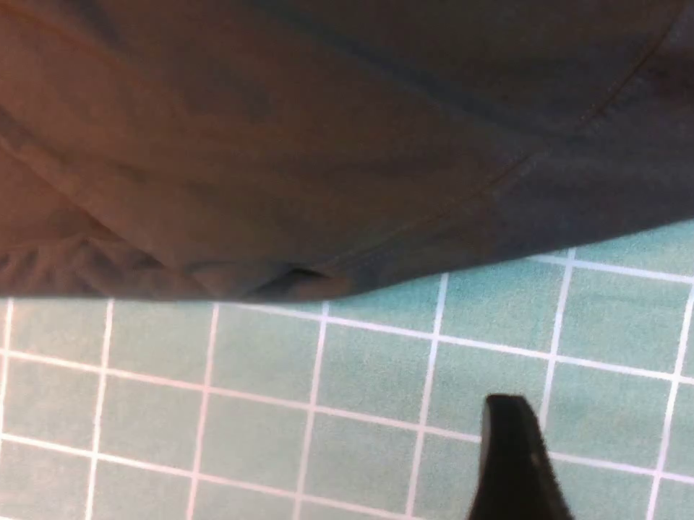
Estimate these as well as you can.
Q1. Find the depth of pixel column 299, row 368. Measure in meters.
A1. About 0.285 m from the camera.

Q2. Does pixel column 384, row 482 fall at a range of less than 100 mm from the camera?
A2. No.

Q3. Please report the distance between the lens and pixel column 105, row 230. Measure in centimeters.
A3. It's about 29.7 cm away.

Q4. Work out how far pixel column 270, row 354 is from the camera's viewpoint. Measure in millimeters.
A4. The depth is 287 mm.

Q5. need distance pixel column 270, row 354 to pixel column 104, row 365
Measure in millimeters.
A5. Approximately 77 mm.

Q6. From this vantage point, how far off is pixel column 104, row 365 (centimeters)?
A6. Close to 30.3 cm.

